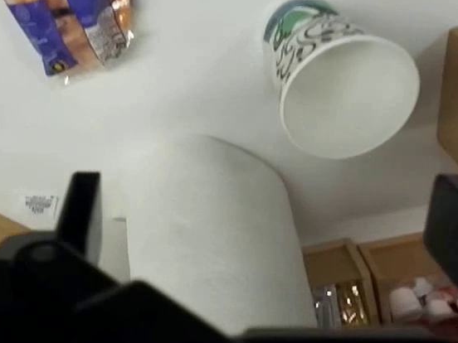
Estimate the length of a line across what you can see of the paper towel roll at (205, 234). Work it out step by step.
True size ~ 13.6 cm
Edges: (126, 242), (295, 226)
Apparent size = sqrt((295 - 126)**2 + (242 - 226)**2) = 170 px
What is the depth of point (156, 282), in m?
0.416
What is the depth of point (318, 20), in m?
0.402
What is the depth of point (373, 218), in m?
0.596
